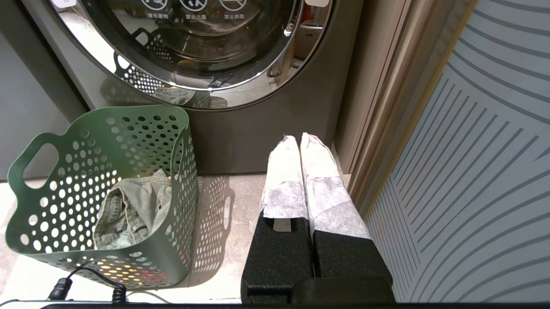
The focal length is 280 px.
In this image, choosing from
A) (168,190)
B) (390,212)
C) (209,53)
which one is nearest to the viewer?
(390,212)

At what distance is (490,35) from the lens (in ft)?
0.796

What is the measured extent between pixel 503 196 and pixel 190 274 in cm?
66.4

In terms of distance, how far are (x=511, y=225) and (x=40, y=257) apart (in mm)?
671

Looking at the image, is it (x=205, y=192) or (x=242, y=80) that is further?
(x=205, y=192)

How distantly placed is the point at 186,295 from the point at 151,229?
0.182 metres

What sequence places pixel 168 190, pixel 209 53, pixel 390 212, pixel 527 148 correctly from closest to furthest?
pixel 527 148 → pixel 390 212 → pixel 209 53 → pixel 168 190

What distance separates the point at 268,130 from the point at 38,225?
52.2 centimetres

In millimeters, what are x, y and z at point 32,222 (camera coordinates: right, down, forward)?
(-477, 133, 535)

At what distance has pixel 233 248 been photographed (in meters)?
0.742

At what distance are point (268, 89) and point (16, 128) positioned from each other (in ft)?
2.197

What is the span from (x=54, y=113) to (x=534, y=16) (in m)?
0.915

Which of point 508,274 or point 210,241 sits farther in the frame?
point 210,241

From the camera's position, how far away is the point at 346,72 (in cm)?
65.9

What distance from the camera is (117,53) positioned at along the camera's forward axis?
1.830 ft

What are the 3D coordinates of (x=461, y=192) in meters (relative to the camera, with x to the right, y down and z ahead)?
(0.206, 0.042, 0.305)

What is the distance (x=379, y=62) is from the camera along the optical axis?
600 millimetres

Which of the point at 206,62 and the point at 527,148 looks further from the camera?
the point at 206,62

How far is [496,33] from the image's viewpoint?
23.7 cm

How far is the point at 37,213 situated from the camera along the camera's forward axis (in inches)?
20.58

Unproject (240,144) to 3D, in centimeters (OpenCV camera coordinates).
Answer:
(-9.8, -2.9, 76.7)

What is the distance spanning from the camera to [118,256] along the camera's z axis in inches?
19.70

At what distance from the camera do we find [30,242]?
0.496m
